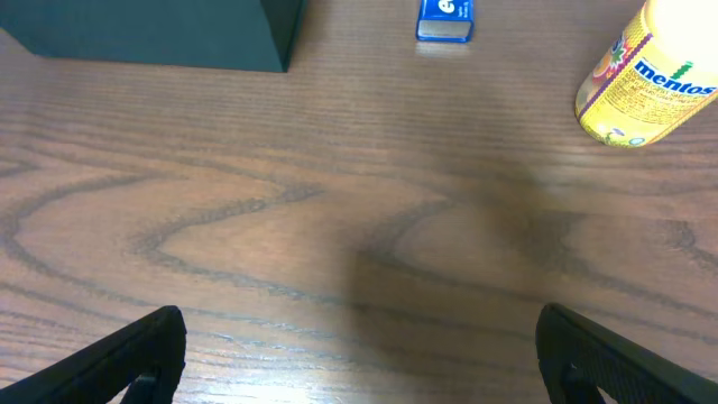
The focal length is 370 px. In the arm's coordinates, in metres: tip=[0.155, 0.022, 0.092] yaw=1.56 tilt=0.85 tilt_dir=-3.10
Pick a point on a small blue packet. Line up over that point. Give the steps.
Small blue packet: at (444, 24)
Where the gripper would land: (366, 349)
Offset right in the picture ≈ 0.056 m
Offset up in the picture ≈ 0.208 m
Picture right, in the arm's axes = (cos(yaw), sin(yaw)) = (cos(1.56), sin(1.56)) = (0.011, 1.000)
Picture up, in the arm's axes = (-sin(yaw), cos(yaw)) = (-1.000, 0.011)
Move = offset right × picture right + offset up × picture up = 0.056 × (0.011, 1.000) + 0.208 × (-1.000, 0.011) = (-0.207, 0.058) m
Goal = tip + move = (0.155, 0.022) + (-0.207, 0.058) = (-0.052, 0.080) m
Distance to move = √((-0.207)² + 0.058²) = 0.215 m
Lined up to begin with (within 0.02 m)? 0.215 ≥ 0.02, so no
